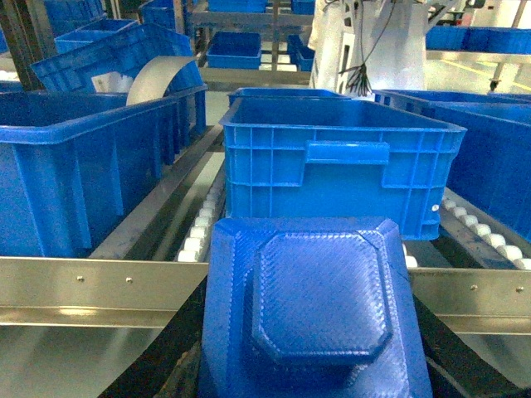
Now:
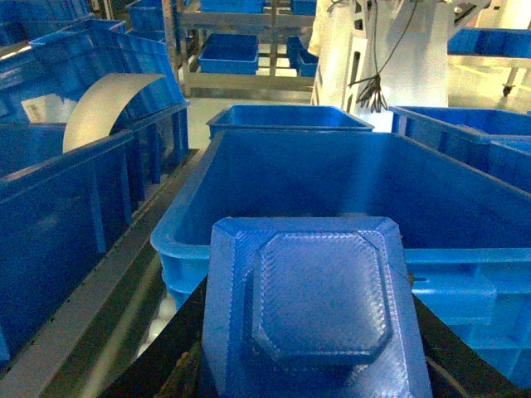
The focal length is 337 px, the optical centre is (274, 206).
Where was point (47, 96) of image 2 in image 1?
[111, 73]
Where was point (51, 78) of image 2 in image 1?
[115, 59]
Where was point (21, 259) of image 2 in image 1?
[128, 158]
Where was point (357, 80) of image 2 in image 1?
[346, 69]
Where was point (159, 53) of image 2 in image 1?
[185, 45]
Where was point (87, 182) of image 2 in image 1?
[154, 124]
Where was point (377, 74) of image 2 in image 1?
[363, 63]
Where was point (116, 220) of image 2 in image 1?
[166, 159]
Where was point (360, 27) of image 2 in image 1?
[349, 24]
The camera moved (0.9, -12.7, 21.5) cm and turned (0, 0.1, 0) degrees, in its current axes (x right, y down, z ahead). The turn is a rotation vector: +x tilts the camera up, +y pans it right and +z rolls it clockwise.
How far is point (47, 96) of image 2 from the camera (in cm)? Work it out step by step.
Same point in image 1: (111, 73)
Lens distortion: small
With the camera's turn undone = (111, 73) rotated by (0, -0.1, 0) degrees = (110, 73)
Parallax in x = 110 - 47 = 63 px
Pixels from centre = 110 - 274 = -164 px
Depth = (focal length * move right - pixels from centre * move ahead) / parallax = (337 * 0.9 - (-164) * 21.5) / 63 = (303.3 - (-3526)) / 63 = 3829.3 / 63 = 60.8 cm
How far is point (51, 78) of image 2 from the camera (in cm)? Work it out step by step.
Same point in image 1: (115, 59)
Lens distortion: small
With the camera's turn undone = (115, 59) rotated by (0, -0.1, 0) degrees = (114, 59)
Parallax in x = 114 - 51 = 63 px
Pixels from centre = 114 - 274 = -160 px
Depth = (focal length * move right - pixels from centre * move ahead) / parallax = (337 * 0.9 - (-160) * 21.5) / 63 = (303.3 - (-3440)) / 63 = 3743.3 / 63 = 59.4 cm
